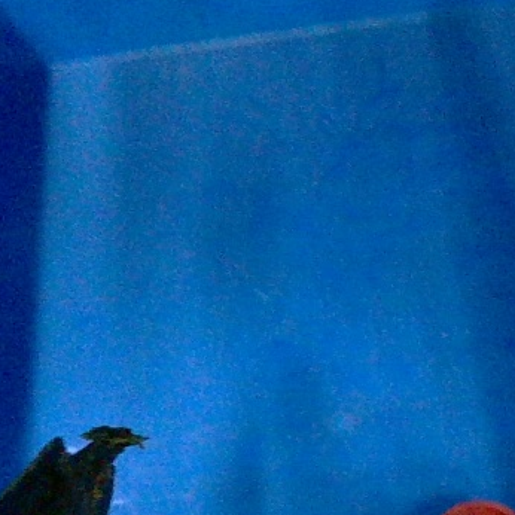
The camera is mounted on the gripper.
[request] the depth at the blue bin located at x=282, y=265? Measure in mm.
[reply] 280 mm
[request] Gripper aimed at the blue bin located at x=282, y=265, within 20 mm? Answer yes or no.
[reply] no
